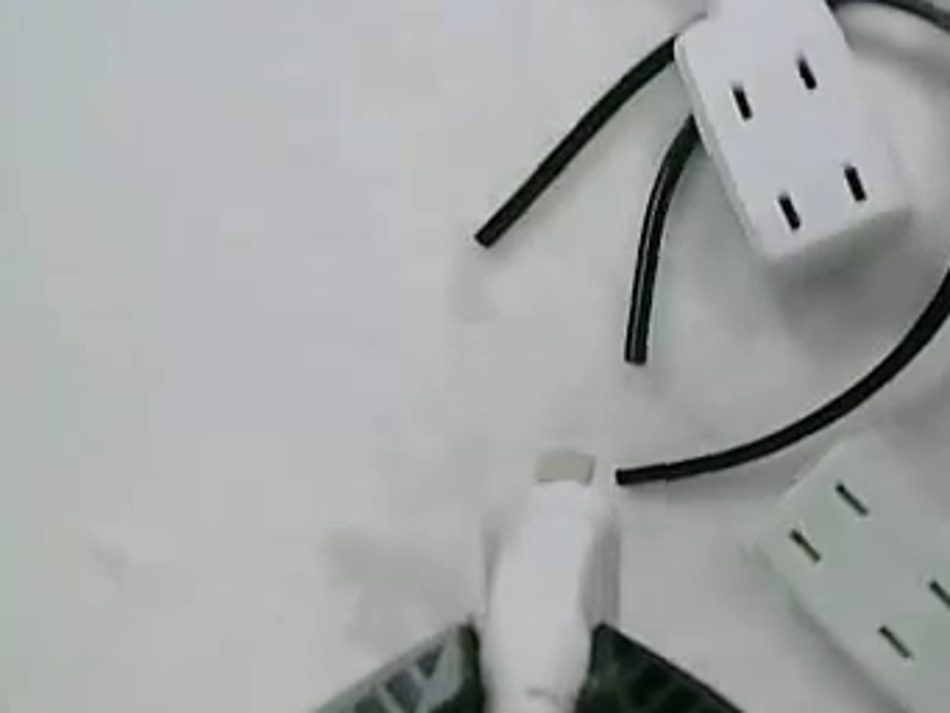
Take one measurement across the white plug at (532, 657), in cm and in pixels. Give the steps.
True span ≈ 1.1 cm
Endpoints: (480, 657), (588, 659)
Span in pixels = √((588 - 480)² + (659 - 657)²) = 108 px
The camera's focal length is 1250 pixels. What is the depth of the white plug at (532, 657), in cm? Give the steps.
Distance from the camera = focal length × true span / span in pixels = 1250 × 1.1 / 108 = 12.7 cm
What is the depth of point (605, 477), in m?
0.251
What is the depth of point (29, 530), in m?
0.299
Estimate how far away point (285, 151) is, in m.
0.286
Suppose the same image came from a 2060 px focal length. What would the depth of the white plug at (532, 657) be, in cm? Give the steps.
Distance from the camera = focal length × true span / span in pixels = 2060 × 1.1 / 108 = 21.0 cm
